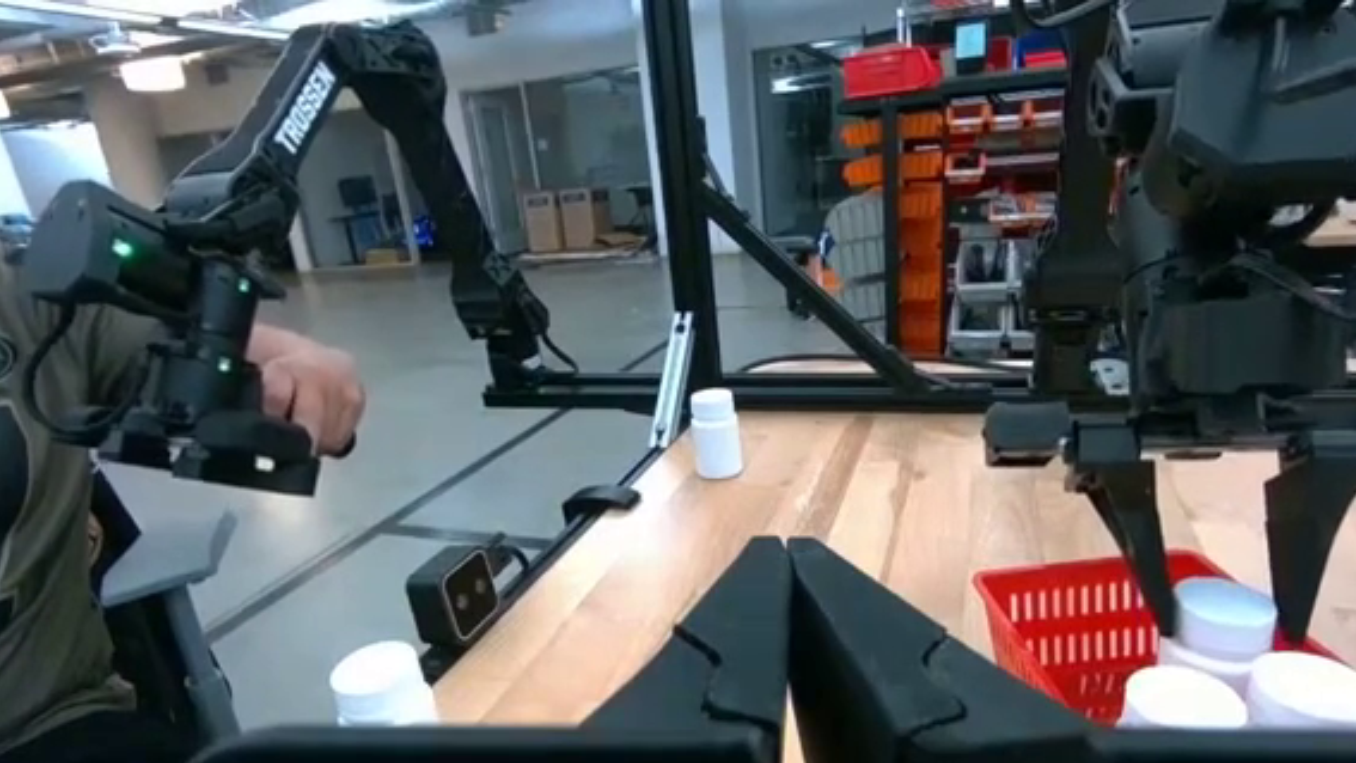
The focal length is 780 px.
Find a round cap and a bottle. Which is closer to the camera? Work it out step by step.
Round cap: at (1223, 608), depth ≈ 31.0 cm
Bottle: at (713, 417), depth ≈ 64.9 cm
Comparison: 31.0 < 64.9
Answer: round cap
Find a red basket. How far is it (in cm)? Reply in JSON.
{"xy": [1070, 620], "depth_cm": 38.1}
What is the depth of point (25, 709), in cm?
56.0
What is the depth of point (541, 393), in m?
0.951
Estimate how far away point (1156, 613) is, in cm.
31.9
